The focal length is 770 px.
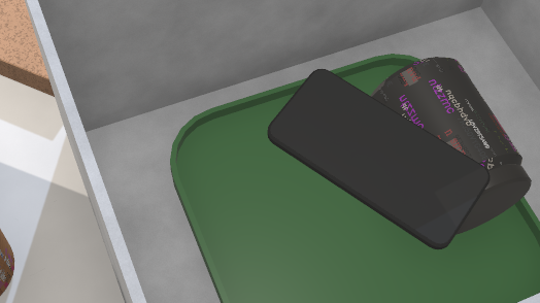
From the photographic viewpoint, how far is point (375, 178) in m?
0.519

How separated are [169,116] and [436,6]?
0.846 ft

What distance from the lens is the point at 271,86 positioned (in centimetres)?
66.1

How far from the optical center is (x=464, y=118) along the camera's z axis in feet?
1.809

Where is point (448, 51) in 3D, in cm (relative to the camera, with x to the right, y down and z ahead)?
(16.1, -9.0, 69.3)

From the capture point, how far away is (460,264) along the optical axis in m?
0.590

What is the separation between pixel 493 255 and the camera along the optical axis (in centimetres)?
59.6

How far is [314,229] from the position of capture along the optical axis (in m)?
0.596

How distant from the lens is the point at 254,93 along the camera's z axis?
2.154 ft

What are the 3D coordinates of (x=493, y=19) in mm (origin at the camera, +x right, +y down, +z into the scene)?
(205, -122, 708)

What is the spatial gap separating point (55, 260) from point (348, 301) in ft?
0.723

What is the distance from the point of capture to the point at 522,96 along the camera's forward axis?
674 mm

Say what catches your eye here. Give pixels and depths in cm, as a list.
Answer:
- tray [331,253]: 58.7 cm
- phone [379,158]: 52.6 cm
